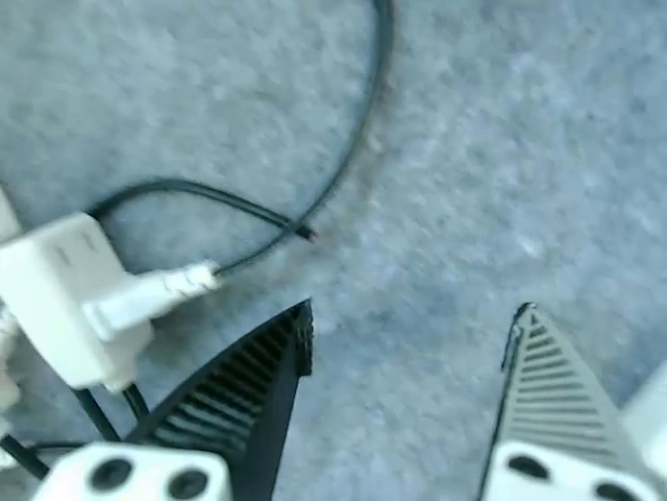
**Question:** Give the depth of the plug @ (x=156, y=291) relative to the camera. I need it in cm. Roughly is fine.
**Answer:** 14

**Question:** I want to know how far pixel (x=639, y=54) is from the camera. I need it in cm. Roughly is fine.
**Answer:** 12

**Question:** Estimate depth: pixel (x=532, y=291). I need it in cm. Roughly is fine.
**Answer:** 14

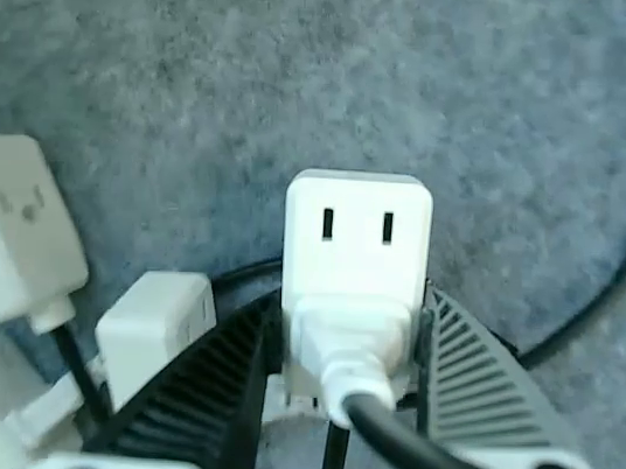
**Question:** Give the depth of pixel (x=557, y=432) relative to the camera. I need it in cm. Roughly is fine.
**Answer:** 8

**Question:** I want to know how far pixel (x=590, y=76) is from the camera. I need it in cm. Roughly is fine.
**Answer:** 13

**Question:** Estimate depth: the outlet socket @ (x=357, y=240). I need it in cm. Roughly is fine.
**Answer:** 12

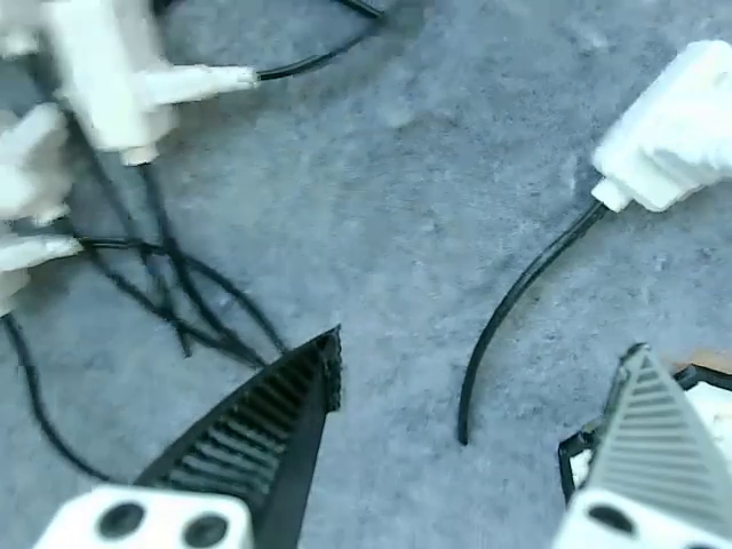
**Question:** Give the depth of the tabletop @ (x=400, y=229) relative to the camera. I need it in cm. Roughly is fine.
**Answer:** 21

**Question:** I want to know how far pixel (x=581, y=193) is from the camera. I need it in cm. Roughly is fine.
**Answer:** 19

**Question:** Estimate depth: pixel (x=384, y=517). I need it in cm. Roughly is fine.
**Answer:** 27

